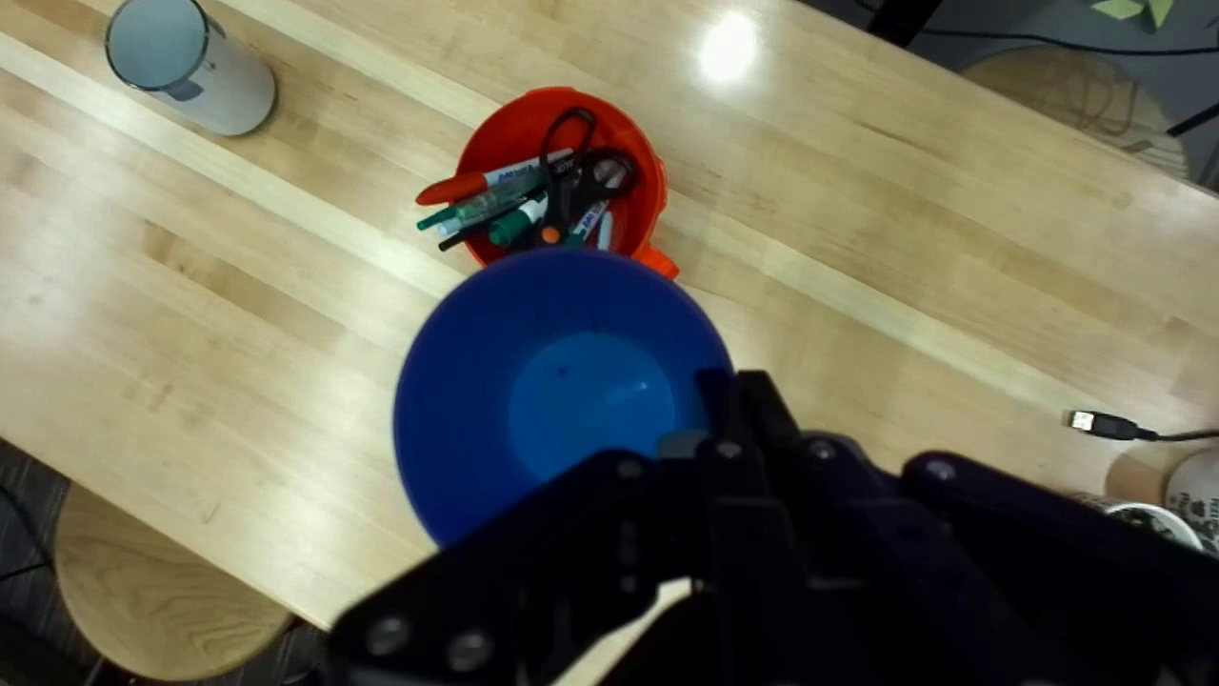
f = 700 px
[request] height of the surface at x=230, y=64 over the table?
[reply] 6.9 centimetres
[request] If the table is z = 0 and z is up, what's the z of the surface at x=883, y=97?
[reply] 0.0 centimetres
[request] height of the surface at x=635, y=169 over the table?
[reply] 5.4 centimetres
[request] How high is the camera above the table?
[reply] 52.8 centimetres
